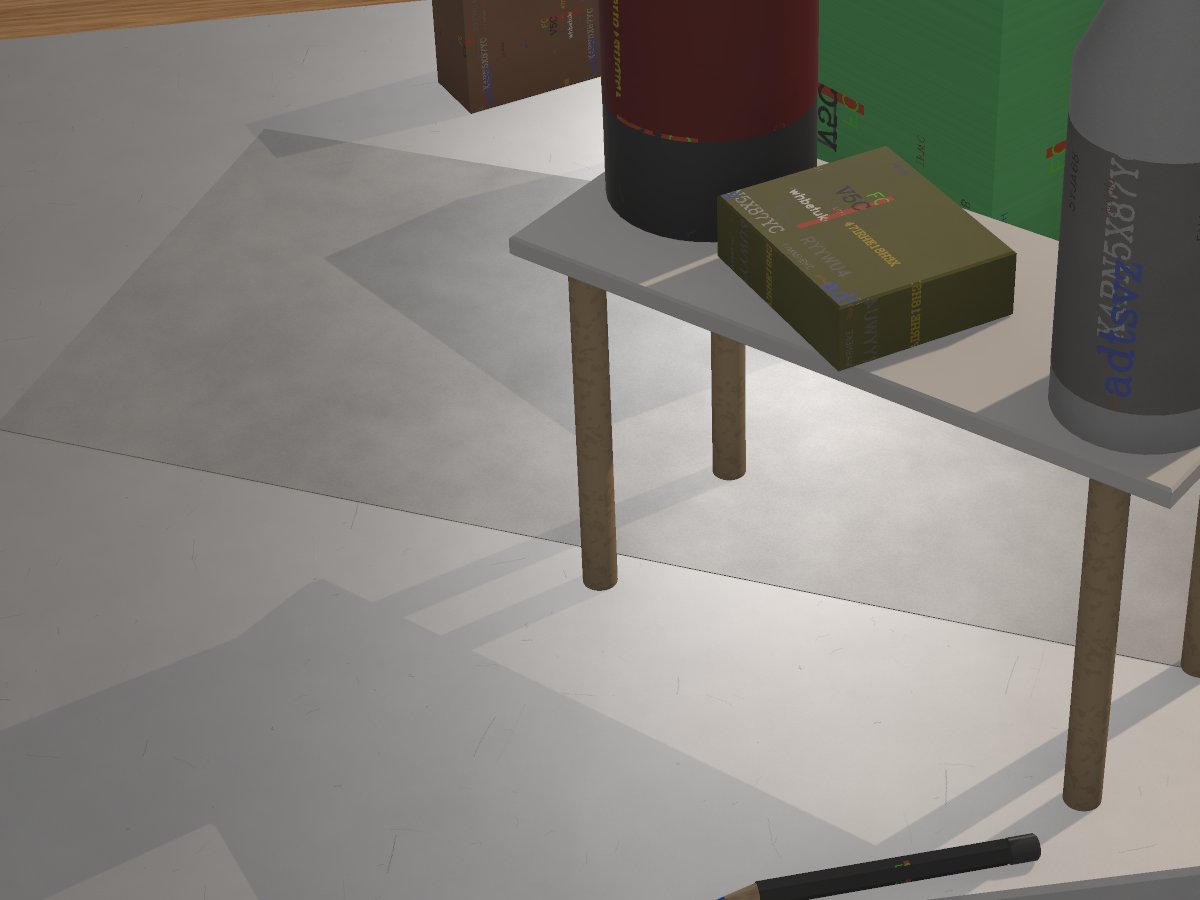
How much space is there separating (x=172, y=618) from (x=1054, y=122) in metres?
0.434

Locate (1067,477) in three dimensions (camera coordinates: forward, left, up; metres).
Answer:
(1.121, -0.185, -0.011)

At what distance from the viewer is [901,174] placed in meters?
0.972

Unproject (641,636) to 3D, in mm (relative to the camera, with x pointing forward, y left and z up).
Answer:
(1052, -15, -69)

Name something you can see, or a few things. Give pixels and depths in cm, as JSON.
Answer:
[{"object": "box", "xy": [865, 257], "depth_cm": 93.0}]

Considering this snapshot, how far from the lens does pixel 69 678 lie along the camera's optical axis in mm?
1043

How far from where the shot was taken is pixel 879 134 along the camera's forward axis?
49.27 inches

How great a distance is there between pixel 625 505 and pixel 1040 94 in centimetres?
25.9

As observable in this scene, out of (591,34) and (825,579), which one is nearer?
(825,579)

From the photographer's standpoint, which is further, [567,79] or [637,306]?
[567,79]

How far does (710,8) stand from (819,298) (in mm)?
104

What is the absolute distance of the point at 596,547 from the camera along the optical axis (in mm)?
1061

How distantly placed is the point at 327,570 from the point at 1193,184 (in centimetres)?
40.4

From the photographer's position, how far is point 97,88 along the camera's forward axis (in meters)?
1.407

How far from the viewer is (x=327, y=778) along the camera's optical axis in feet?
3.264

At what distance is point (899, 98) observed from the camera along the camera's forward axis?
1.230 m

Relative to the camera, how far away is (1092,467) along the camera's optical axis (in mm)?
880
